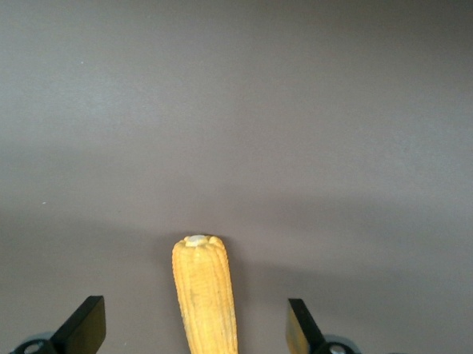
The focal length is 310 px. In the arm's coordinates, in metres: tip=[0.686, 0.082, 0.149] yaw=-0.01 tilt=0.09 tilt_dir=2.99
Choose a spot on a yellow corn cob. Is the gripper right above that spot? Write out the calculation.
Yellow corn cob: at (199, 256)
Going straight down, the gripper lands at: (216, 246)
Error right in the picture ≈ -0.014 m
Error up in the picture ≈ -0.006 m
Picture right, in the arm's axes = (cos(yaw), sin(yaw)) = (cos(-0.01), sin(-0.01)) = (1.000, -0.010)
Picture up, in the arm's axes = (-sin(yaw), cos(yaw)) = (0.010, 1.000)
Move = error right * picture right + error up * picture up = -0.014 * (1.000, -0.010) + (-0.006) * (0.010, 1.000) = (-0.014, -0.006) m
Target = tip + move = (0.686, 0.082) + (-0.014, -0.006) = (0.672, 0.076) m
Distance to move = sqrt((-0.014)^2 + (-0.006)^2) = 0.015 m
Lined up (within 0.02 m)? 0.015 < 0.02, so yes
